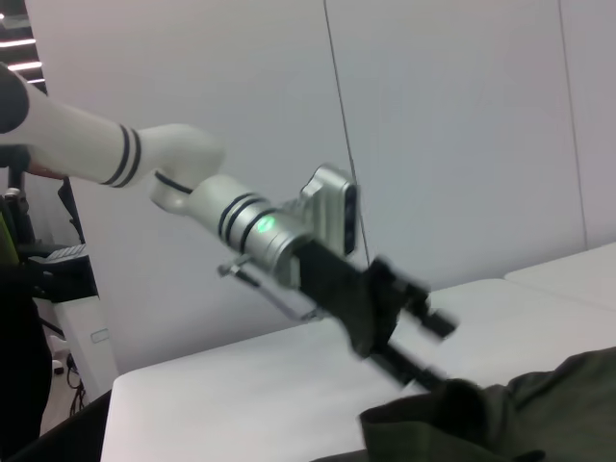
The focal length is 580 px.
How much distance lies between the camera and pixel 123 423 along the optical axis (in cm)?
64.8

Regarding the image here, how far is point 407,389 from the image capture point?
0.589 m

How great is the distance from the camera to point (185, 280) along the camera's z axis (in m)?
0.847

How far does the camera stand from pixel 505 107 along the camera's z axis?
3.069 ft

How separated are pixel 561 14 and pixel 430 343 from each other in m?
0.597

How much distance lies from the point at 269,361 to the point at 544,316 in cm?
34.7

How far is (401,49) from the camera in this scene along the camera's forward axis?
2.886 feet

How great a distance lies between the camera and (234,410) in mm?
628

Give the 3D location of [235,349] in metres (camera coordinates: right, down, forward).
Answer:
(-0.111, 0.165, 0.828)

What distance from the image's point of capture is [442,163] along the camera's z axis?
0.919m

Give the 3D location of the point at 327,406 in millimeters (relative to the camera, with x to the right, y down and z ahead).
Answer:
(14, 174, 588)

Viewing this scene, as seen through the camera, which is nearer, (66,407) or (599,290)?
(599,290)

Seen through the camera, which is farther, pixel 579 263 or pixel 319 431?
pixel 579 263

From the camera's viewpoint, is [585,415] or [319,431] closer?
[585,415]

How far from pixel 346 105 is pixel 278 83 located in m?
0.106

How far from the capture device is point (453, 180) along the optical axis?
3.044 ft

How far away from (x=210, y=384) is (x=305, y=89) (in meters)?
0.433

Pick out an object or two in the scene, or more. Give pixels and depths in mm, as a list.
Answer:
- shirt [539, 415]: 449 mm
